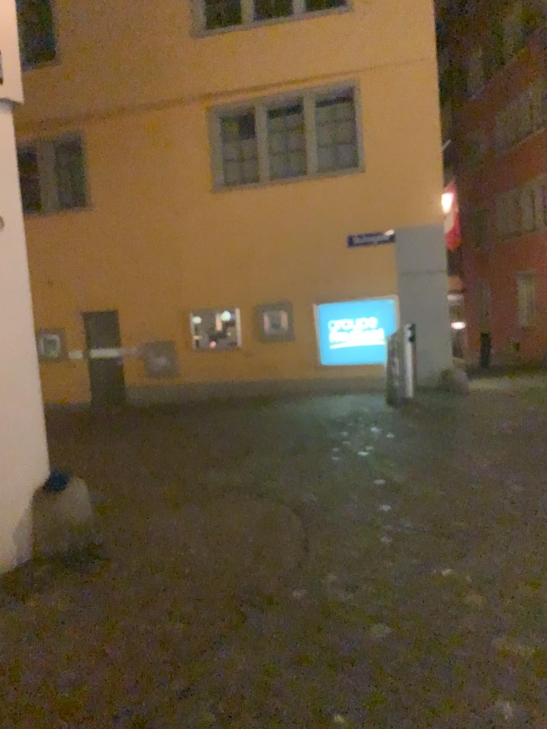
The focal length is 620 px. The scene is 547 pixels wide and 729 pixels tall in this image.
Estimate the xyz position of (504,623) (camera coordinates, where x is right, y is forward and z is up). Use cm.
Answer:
(109, 289, -125)

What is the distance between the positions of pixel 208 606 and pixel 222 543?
86 centimetres

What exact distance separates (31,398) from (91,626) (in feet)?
5.23

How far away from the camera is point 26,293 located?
4051 millimetres

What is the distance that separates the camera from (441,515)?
4.40 meters

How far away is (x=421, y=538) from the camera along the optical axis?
158 inches

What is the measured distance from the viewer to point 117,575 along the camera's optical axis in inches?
148

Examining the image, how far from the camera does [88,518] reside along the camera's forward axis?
13.9 ft

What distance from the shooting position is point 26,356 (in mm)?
4074

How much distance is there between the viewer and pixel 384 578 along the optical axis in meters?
3.48

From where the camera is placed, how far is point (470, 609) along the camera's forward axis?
3043mm

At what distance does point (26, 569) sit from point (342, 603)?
6.67 ft

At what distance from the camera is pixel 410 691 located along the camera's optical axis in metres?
2.44

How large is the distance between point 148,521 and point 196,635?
67.6 inches

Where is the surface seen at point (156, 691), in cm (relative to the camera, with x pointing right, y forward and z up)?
(-49, 263, -143)

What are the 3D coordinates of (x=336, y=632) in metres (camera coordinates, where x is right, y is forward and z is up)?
(0.31, 2.94, -1.32)
